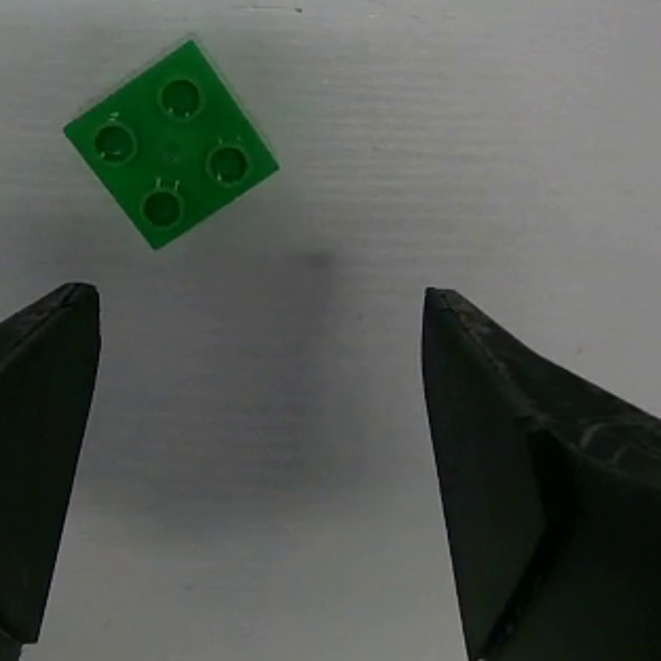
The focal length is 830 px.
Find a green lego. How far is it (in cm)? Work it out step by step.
Location: (172, 146)
Endpoints: (126, 82), (215, 210)
Size in the image = √((215 − 126)² + (210 − 82)²) = 156 px
Actual size ≈ 3.1 cm
Depth = focal length × actual size ÷ size in the image = 830 × 3.1 ÷ 156 = 16.5 cm
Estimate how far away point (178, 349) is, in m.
0.200
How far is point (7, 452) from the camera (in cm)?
10.3
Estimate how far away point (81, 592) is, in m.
0.219
